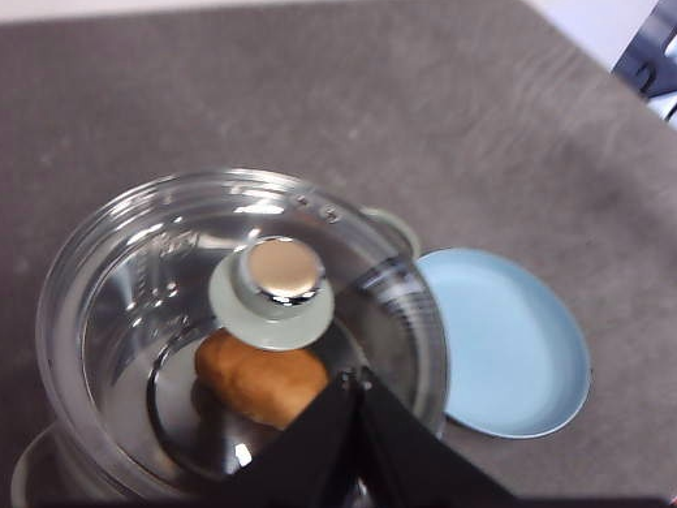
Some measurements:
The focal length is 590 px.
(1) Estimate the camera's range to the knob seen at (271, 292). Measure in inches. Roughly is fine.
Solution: 12 in
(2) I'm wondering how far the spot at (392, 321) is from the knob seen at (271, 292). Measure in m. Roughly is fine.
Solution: 0.13 m
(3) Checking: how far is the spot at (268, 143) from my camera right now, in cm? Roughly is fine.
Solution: 67 cm
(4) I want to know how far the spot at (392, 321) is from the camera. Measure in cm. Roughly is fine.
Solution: 42 cm
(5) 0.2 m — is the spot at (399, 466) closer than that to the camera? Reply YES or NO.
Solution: YES
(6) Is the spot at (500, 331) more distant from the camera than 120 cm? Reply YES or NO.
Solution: NO
